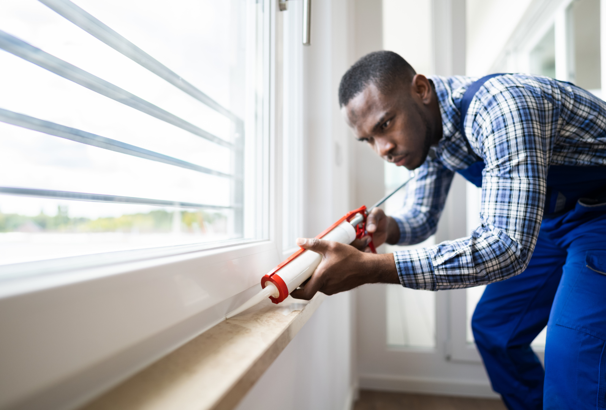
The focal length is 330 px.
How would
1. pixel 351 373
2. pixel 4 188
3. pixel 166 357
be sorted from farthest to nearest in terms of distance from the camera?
pixel 351 373 > pixel 166 357 > pixel 4 188

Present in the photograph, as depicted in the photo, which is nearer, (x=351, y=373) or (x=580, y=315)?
(x=580, y=315)

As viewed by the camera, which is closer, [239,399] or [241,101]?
[239,399]

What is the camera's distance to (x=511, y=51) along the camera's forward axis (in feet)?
5.71

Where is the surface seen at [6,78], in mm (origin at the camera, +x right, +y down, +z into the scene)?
(-252, -108, 276)

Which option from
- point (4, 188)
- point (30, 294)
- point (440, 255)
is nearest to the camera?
point (30, 294)

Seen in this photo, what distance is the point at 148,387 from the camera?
289 mm

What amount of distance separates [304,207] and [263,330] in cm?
63

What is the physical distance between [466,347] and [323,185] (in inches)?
43.7

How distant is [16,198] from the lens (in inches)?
10.9

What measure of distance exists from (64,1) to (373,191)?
1.42 m

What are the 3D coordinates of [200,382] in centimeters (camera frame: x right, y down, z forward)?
(-9, 16, 29)

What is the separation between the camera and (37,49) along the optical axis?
29 cm

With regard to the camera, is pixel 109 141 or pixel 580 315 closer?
pixel 109 141

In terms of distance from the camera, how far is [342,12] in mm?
1277

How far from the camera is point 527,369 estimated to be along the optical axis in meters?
1.02

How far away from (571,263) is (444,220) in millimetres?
759

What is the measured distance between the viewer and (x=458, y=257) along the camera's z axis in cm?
61

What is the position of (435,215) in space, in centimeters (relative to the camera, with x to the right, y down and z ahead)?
(50, 4, 123)

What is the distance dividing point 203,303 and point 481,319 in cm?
104

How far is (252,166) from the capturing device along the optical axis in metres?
0.74

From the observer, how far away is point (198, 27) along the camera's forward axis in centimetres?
60

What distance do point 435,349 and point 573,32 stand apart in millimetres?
1599
